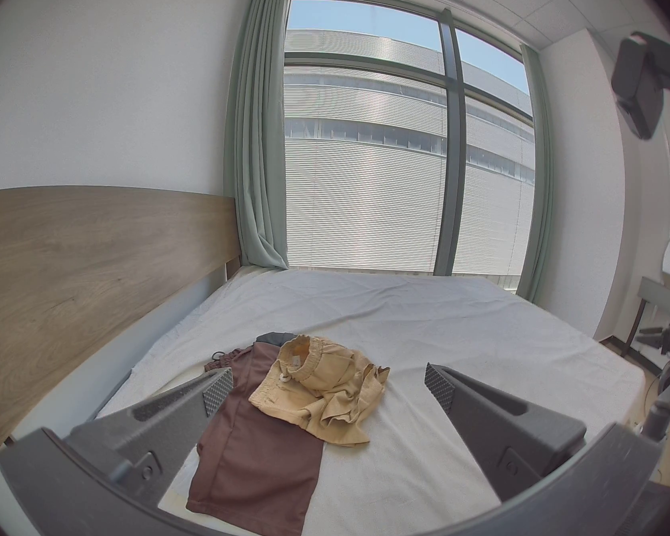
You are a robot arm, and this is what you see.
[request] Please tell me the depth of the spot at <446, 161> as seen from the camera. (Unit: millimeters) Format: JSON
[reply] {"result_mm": 1489}
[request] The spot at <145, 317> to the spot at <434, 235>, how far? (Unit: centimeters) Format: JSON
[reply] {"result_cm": 188.9}
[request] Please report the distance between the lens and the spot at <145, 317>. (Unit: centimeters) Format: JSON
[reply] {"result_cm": 52.1}
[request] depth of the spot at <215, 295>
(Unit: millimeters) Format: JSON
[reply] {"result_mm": 916}
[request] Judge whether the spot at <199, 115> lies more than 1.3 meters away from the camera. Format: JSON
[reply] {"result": false}
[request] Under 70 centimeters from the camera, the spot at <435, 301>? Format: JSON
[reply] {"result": false}
